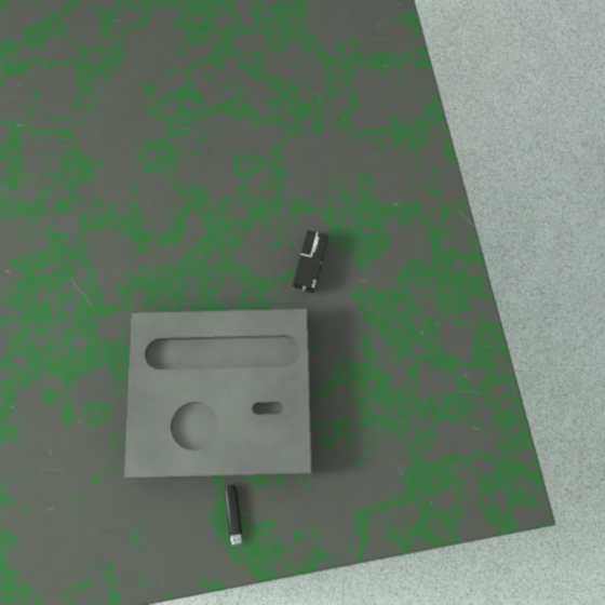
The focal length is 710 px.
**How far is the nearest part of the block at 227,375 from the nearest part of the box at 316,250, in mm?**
22 millimeters

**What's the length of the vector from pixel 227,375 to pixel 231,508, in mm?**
107 millimeters

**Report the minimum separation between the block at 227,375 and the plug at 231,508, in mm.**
7 millimeters

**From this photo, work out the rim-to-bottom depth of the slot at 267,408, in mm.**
10 millimeters

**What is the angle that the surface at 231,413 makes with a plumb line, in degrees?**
90 deg

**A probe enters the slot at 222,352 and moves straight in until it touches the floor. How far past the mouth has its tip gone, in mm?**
8 millimeters

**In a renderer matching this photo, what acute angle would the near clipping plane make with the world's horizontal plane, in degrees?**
16 deg

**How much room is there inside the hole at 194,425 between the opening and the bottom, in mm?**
5 millimeters

